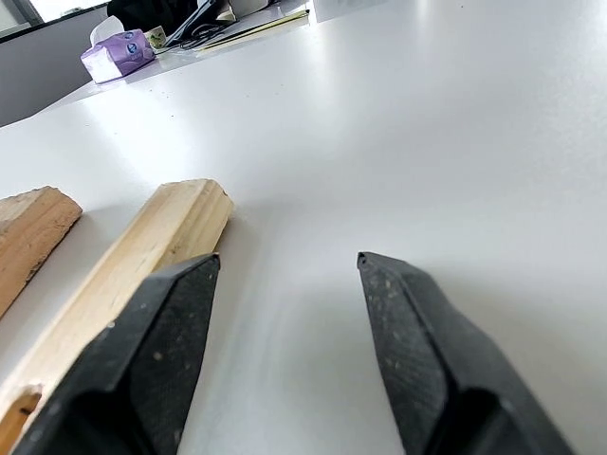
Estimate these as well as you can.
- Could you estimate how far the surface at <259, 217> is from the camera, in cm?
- 13.7 cm
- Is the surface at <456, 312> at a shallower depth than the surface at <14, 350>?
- Yes
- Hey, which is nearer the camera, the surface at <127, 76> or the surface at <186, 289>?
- The surface at <186, 289>
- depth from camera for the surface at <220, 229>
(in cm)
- 13.4 cm
